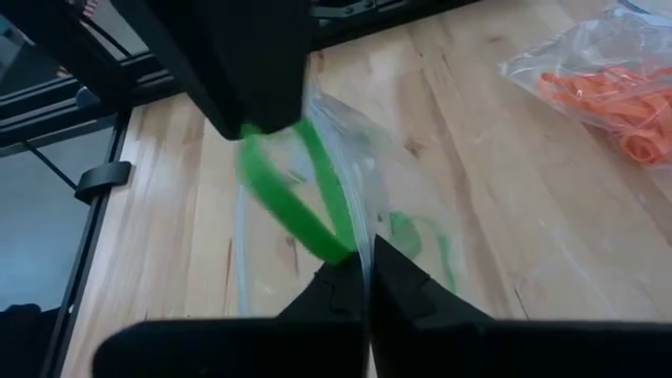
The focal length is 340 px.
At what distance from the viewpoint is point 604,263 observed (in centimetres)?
19.5

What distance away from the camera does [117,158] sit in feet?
1.164

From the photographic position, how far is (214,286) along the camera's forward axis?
250 mm

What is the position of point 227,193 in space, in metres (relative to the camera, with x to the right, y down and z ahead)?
(-0.092, 0.005, 0.293)

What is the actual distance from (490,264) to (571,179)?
0.268 feet

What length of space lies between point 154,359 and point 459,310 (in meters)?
0.048

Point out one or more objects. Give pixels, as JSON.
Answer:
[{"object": "clear bag", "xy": [404, 205]}]

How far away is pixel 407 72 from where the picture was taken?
31.2cm

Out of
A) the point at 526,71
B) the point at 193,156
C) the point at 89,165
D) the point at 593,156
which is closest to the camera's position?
the point at 593,156

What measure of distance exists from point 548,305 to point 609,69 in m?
0.169

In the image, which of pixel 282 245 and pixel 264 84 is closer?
pixel 264 84

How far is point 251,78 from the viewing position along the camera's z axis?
67 millimetres

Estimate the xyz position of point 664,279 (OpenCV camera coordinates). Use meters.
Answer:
(0.179, 0.050, 0.184)

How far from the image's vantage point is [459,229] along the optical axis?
22.6 centimetres

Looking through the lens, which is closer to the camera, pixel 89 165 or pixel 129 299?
pixel 129 299

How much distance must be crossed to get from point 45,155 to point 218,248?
28.4cm

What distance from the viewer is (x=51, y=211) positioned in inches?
13.33

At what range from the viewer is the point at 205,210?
289 millimetres
